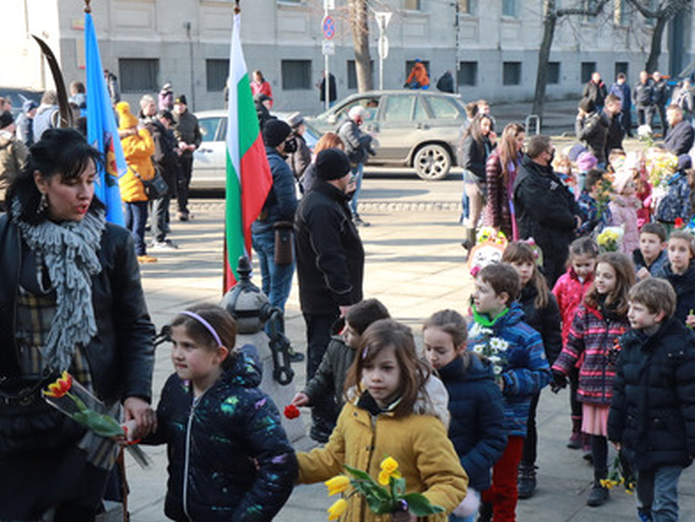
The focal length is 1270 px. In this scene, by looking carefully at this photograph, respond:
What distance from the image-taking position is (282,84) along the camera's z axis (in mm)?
38421

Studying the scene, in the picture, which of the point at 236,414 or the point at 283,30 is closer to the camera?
the point at 236,414

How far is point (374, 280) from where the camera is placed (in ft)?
47.1

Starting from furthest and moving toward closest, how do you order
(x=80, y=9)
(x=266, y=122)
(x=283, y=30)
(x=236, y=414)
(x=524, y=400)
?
(x=283, y=30) > (x=80, y=9) > (x=266, y=122) > (x=524, y=400) > (x=236, y=414)

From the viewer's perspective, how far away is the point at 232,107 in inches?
336

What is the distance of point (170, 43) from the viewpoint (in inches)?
1387

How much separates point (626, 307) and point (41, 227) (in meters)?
3.30

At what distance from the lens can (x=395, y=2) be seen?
4215 cm

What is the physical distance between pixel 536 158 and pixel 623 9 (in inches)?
1757

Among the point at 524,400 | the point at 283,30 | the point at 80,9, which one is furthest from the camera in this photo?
the point at 283,30

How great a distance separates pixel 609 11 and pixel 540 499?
4814 centimetres

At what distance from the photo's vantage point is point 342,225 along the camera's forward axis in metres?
8.31

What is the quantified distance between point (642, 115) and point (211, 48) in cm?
1227

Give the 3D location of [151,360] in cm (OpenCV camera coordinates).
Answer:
(-74, 38, 486)

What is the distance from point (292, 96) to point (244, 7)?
3.15 meters

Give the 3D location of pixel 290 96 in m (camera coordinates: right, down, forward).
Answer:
(-1.66, -4.89, 38.54)

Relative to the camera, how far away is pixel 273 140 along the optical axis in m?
11.0

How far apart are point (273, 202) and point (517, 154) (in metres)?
2.10

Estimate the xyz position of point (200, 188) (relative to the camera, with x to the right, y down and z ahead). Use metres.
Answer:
(-2.57, -1.27, 22.80)

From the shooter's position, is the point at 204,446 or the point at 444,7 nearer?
the point at 204,446

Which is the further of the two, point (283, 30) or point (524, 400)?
point (283, 30)

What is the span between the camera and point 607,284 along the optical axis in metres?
6.60

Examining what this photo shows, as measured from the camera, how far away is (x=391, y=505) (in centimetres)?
411
